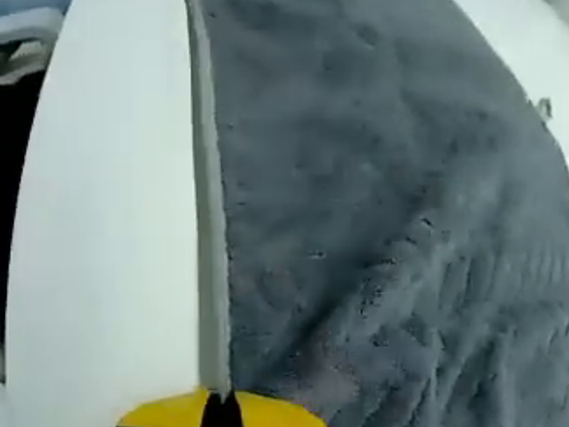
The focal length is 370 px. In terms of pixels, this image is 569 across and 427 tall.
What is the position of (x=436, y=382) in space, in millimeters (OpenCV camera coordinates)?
(71, 73, 144)

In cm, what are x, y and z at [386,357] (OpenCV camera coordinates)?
(4.4, 5.9, 14.3)

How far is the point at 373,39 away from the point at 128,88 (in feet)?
0.600

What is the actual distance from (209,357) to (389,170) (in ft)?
0.423

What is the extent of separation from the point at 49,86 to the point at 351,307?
19.0 centimetres

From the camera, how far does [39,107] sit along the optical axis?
6.22 inches

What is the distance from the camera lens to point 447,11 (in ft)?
1.168

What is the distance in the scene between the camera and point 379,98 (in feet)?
0.718

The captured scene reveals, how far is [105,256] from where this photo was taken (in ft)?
0.444

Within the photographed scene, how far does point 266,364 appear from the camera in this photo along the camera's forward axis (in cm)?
13.1

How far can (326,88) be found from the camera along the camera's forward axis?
209 mm

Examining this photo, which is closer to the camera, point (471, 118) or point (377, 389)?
point (377, 389)

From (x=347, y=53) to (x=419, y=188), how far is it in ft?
0.349

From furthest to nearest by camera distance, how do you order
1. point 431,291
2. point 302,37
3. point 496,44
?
point 496,44 → point 302,37 → point 431,291

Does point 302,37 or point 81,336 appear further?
point 302,37

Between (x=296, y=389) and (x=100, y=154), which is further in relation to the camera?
(x=100, y=154)

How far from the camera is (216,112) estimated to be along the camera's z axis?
0.178 meters

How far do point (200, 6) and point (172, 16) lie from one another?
0.82 inches

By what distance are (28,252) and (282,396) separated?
0.117 meters

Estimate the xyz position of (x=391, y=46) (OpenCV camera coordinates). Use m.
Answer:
(0.087, -0.127, 0.259)

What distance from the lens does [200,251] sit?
14.8 cm

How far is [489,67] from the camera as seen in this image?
1.022 ft

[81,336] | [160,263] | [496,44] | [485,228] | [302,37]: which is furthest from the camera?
[496,44]
